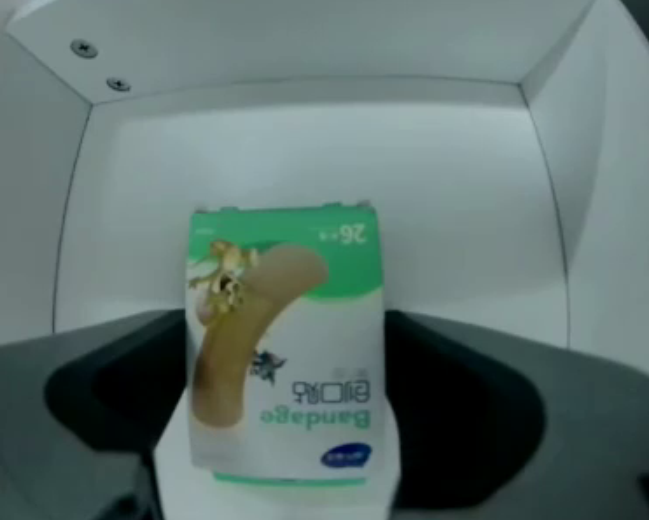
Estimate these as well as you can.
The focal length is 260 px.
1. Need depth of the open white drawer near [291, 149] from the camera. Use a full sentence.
From the viewpoint of this photo, the open white drawer near [291, 149] is 116 millimetres away.
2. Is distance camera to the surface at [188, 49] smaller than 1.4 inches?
no
